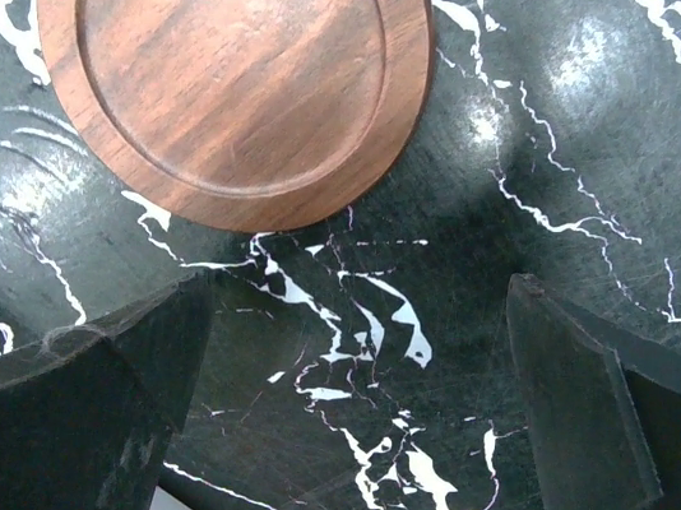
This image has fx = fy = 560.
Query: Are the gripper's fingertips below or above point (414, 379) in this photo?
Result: above
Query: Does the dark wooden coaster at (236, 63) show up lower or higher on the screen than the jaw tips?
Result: higher
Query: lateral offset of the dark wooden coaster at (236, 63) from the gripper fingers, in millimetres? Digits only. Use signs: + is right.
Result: -26
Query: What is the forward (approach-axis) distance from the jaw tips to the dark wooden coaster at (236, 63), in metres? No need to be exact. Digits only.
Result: 0.03
